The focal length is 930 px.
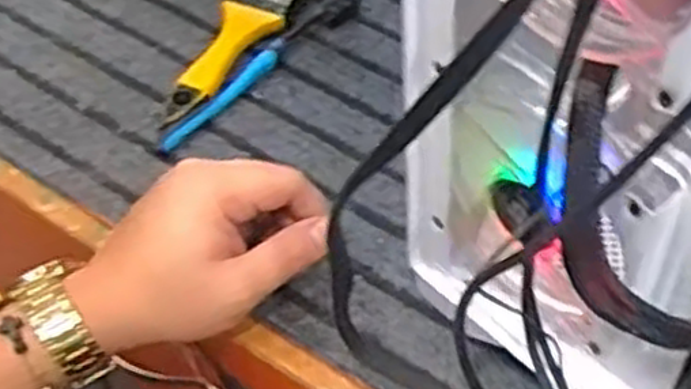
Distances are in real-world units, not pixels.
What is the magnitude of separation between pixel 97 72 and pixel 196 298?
0.821 ft

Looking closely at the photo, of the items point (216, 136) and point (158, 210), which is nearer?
point (158, 210)

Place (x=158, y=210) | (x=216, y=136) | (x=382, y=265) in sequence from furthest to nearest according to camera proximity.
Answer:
(x=216, y=136)
(x=382, y=265)
(x=158, y=210)

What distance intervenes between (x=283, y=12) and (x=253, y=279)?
255mm

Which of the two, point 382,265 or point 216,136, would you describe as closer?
point 382,265

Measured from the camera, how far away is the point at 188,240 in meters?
0.49

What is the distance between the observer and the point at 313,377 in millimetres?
514

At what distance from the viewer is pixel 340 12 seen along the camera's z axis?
2.303ft

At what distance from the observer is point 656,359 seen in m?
0.44

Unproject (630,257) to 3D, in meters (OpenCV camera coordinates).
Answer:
(0.114, 0.025, 0.361)

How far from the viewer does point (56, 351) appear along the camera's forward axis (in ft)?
1.65

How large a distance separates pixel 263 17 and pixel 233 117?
0.294 feet

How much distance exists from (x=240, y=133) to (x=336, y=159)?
0.07 meters

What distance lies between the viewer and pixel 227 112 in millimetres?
646

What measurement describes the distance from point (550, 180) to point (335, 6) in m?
0.38

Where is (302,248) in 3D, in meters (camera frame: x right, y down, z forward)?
(-0.022, 0.029, 0.512)

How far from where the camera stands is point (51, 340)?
504mm

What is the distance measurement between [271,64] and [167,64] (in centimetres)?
7.1

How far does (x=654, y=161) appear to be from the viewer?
0.34m

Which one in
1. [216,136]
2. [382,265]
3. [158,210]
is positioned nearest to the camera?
[158,210]

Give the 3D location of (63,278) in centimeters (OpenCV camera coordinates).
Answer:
(-14.5, 4.5, 52.0)

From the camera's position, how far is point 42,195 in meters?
0.62
